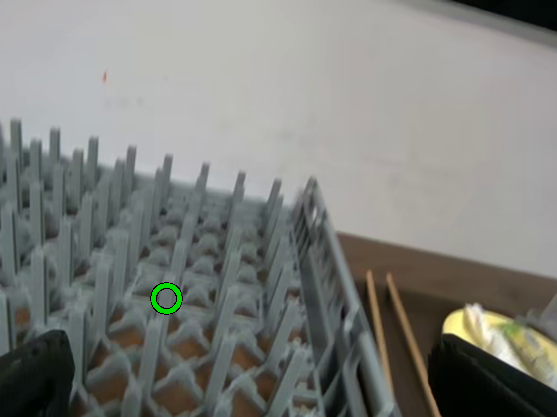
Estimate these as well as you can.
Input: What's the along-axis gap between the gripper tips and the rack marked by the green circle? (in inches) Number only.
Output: 9.1
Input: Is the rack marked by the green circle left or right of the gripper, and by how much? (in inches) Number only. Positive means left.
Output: 3.3
